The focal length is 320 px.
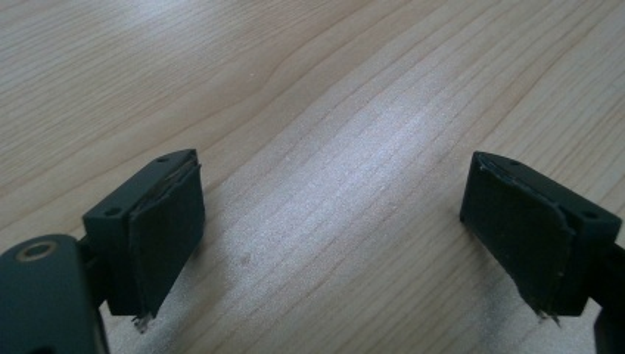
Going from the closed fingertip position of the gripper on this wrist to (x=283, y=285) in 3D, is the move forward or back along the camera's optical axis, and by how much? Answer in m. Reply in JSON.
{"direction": "back", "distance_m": 0.017}

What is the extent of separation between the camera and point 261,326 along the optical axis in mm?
90

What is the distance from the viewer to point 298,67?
5.02 inches

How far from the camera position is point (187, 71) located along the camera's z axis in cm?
12.5

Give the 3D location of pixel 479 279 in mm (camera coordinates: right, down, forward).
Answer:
(51, 31, 96)

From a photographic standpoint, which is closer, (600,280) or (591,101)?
(600,280)

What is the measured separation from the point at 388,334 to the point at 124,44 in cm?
14.5

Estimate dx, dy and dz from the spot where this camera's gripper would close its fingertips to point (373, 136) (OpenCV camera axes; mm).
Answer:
(12, -17, 4)

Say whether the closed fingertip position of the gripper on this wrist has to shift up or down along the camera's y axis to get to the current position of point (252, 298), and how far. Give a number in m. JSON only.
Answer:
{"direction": "down", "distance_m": 0.033}

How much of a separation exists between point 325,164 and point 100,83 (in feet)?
0.30

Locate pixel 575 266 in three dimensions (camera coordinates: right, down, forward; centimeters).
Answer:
(5.1, 1.7, 6.2)

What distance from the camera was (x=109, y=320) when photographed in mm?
86

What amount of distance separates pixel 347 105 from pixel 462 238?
0.06 m

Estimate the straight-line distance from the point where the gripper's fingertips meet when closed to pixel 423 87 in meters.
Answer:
0.05

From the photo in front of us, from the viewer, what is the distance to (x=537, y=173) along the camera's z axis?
77mm

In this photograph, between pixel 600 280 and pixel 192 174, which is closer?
pixel 600 280

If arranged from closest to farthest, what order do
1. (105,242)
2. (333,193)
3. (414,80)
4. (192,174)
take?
(105,242) < (192,174) < (333,193) < (414,80)

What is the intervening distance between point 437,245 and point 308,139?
0.06 m

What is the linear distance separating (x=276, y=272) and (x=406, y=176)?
5.3 cm

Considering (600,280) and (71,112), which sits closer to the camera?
(600,280)

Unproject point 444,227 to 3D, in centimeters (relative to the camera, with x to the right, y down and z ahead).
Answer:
(4.2, 1.6, 10.2)

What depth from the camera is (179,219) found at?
0.08 metres

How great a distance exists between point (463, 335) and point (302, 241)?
2.09 inches

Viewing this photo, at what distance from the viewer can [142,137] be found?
0.370 ft

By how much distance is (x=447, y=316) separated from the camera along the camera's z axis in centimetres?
9.2

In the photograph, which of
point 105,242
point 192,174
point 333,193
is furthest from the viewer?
point 333,193

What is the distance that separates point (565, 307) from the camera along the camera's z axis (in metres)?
0.07
